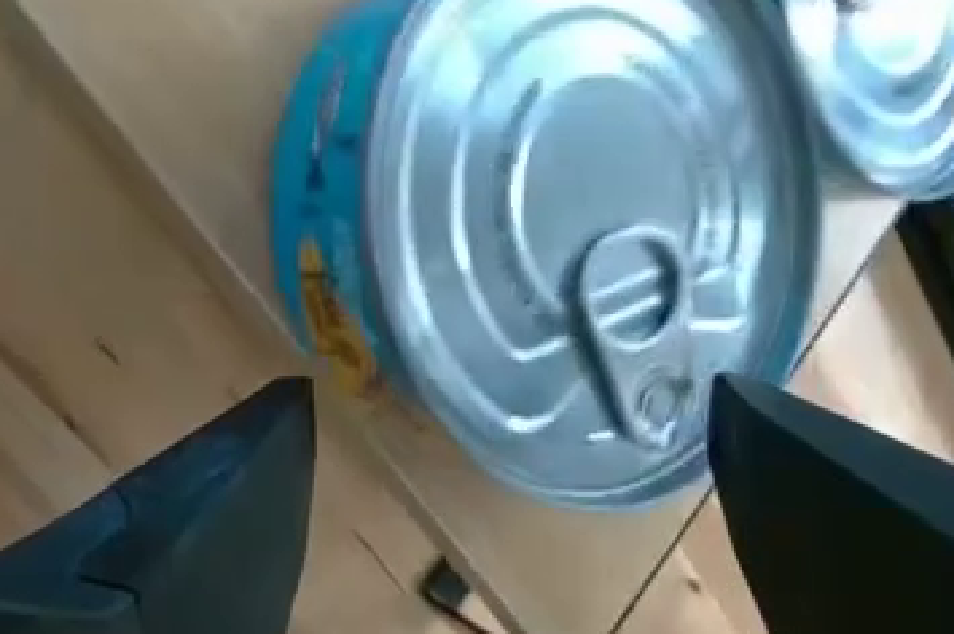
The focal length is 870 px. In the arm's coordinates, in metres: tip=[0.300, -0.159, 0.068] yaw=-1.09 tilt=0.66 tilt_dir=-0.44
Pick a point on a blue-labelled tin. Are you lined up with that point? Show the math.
Blue-labelled tin: pixel (560, 237)
Spot straight below the gripper: (497, 405)
Offset right in the image: about 0.012 m
Offset up in the image: about 0.022 m
Image right, in the arm's axes = (cos(yaw), sin(yaw)) = (cos(-1.09), sin(-1.09)) = (0.462, -0.887)
Image up, in the arm's axes = (-sin(yaw), cos(yaw)) = (0.887, 0.462)
Move = offset right * image right + offset up * image up = 0.012 * (0.462, -0.887) + 0.022 * (0.887, 0.462) = (0.025, 0.000) m
Goal = tip + move = (0.300, -0.159) + (0.025, 0.000) = (0.325, -0.159) m
Distance to move = sqrt(0.025^2 + 0.000^2) = 0.025 m
Lined up (within 0.02 m)? 0.025 >= 0.02, so no
